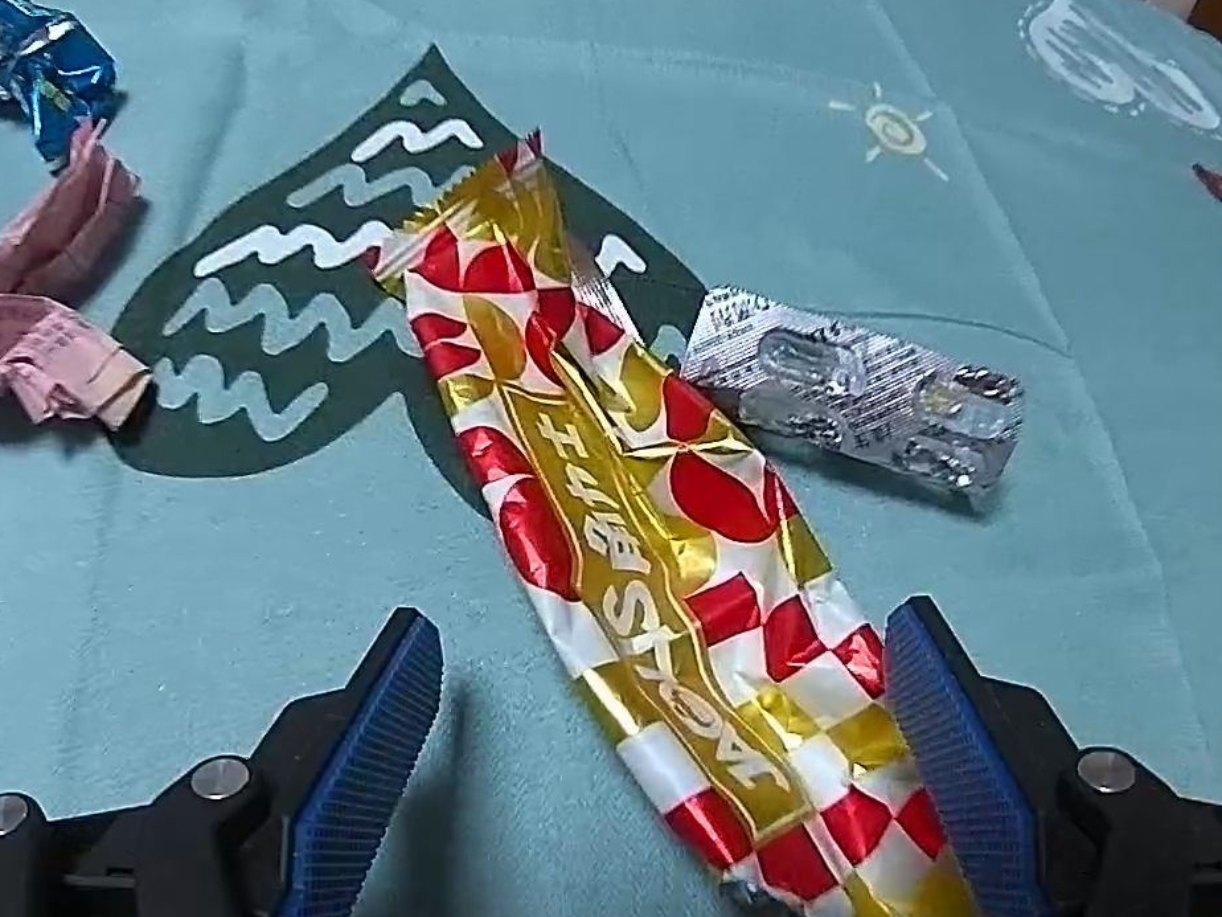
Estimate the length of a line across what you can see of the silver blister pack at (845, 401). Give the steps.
Actual size ≈ 2.7 cm
Edge pixels: (828, 454), (870, 329)
Size in the image = √((870 - 828)² + (454 - 329)²) = 132 px
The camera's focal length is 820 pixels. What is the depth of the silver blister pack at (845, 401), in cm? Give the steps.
Depth = focal length × actual size / size in the image = 820 × 2.7 / 132 = 16.8 cm
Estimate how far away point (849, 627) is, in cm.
13.6
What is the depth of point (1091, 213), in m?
0.272
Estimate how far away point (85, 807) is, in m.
0.101
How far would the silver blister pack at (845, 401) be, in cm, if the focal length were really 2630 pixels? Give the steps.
Depth = focal length × actual size / size in the image = 2630 × 2.7 / 132 = 53.8 cm
